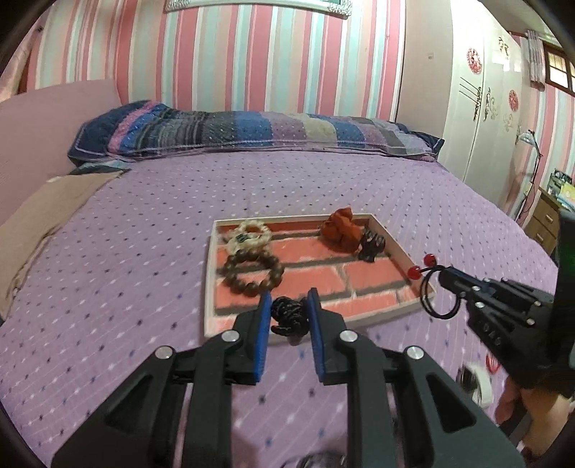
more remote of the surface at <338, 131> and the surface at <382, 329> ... The surface at <338, 131>
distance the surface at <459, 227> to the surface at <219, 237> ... 66.6 cm
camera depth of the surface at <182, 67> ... 109.2 cm
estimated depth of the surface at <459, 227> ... 52.8 cm
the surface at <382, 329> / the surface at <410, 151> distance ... 126.1 cm
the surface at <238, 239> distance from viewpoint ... 38.4 cm
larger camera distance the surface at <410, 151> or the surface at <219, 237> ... The surface at <410, 151>
